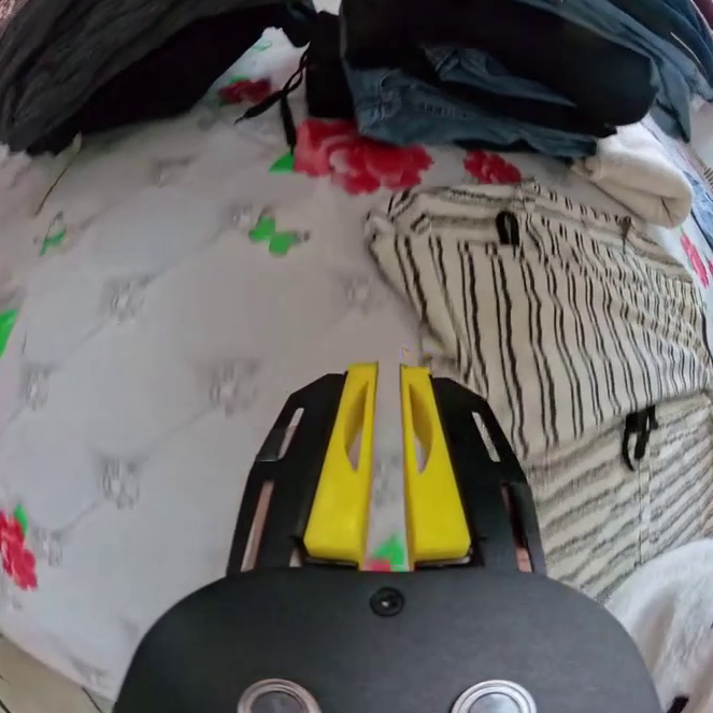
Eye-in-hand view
What's the camera depth reading for point [198, 264] (millimeters)? Tell me briefly. Answer: 231 millimetres or so.
Estimate the camera's range to the garment at [541, 315]. (Unit: millimeters) Tell me briefly. Answer: Depth: 240 millimetres.
Now determine: point [162, 473] or point [523, 326], which is farther from the camera? Tell me briefly. Answer: Point [523, 326], I'd say.
Point [437, 226] and the garment at [541, 315]: distance (millimeters)? Tell me briefly. Answer: Roughly 131 millimetres in a straight line.
Point [437, 226] is how far from the camera (millimeters)? Tell me briefly. Answer: That's 272 millimetres.
Quick one: depth of point [428, 259] (millimeters)? Tell me briefly. Answer: 244 millimetres.
What depth would a depth sensor at the camera report for point [602, 322] (millimeters)? Tell me briefly. Answer: About 254 millimetres from the camera.
